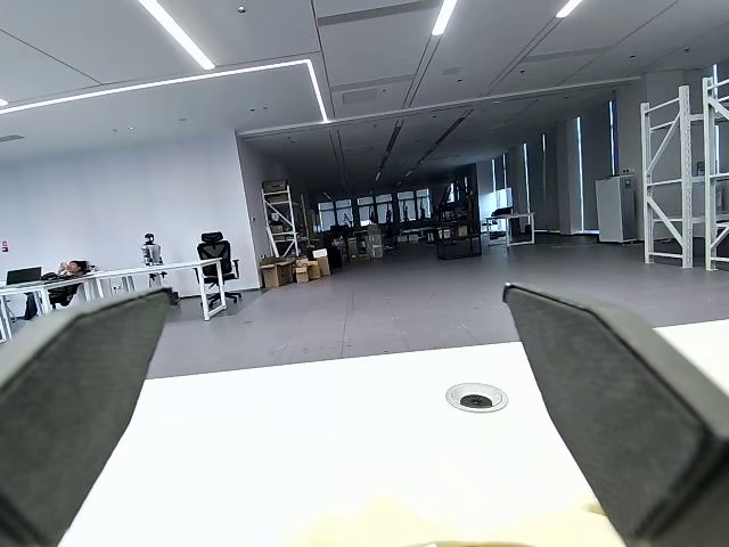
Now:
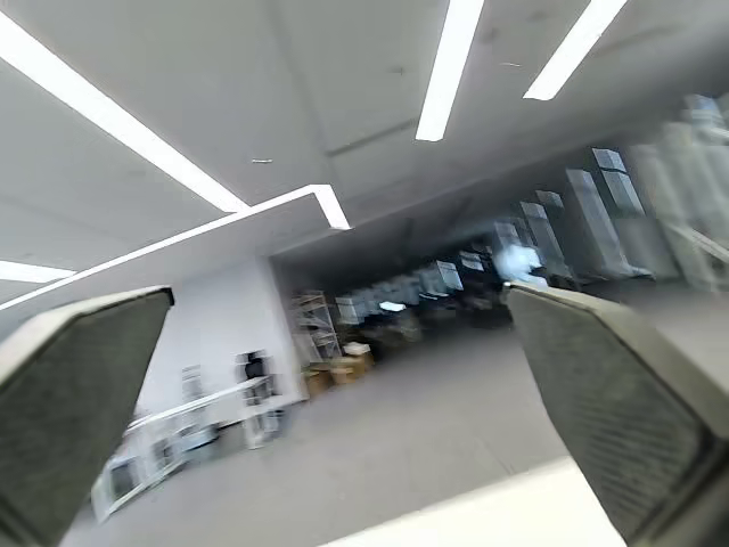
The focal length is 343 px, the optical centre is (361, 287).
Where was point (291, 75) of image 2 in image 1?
out of view
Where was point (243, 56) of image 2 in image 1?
out of view
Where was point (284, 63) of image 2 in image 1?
out of view
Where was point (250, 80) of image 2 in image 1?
out of view
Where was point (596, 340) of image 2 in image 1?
on the gripper
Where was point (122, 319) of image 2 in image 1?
on the gripper
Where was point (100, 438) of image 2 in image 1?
on the gripper
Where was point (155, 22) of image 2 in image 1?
out of view
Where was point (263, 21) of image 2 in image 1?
out of view
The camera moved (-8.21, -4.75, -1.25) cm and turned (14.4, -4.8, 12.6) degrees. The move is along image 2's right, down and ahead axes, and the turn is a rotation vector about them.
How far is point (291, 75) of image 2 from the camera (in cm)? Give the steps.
Match in image 1: out of view, so can't triangulate
Depth by eye ≈ 225.6 cm
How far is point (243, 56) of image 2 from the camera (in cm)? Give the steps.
Match in image 1: out of view, so can't triangulate
Depth by eye ≈ 202.5 cm
